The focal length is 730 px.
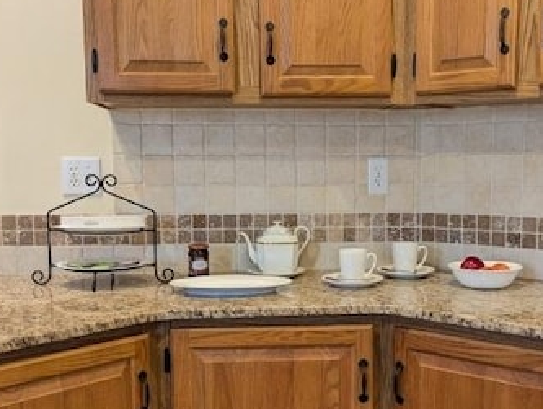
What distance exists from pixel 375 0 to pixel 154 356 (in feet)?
3.76

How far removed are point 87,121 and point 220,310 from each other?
891mm

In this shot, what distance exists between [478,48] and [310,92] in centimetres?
47

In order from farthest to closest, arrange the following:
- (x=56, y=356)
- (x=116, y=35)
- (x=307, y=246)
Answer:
(x=307, y=246) > (x=116, y=35) > (x=56, y=356)

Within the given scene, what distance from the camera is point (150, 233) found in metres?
2.38

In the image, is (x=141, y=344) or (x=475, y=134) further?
(x=475, y=134)

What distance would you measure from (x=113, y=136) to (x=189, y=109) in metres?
0.26

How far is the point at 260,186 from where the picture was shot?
240cm

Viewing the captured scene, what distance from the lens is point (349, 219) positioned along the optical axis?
2432mm

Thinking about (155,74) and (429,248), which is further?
(429,248)

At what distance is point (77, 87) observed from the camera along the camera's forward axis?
2.35 meters

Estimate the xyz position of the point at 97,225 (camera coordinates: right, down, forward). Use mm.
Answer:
(-492, 62, 2101)

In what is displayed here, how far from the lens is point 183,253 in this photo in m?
2.37

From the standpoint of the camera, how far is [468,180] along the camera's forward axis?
7.64 feet

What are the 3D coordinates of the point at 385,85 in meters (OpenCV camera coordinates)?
(0.33, -0.34, 2.09)

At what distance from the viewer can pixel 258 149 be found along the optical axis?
2.40 metres

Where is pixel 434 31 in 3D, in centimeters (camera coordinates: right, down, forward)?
(45, -48, 202)

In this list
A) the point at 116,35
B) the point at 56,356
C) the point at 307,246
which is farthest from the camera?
the point at 307,246

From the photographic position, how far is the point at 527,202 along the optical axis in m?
2.19

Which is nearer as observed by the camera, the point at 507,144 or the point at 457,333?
the point at 457,333

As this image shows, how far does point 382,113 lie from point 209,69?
661 millimetres

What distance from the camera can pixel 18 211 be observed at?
2338 mm

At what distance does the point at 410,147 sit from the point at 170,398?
3.81ft
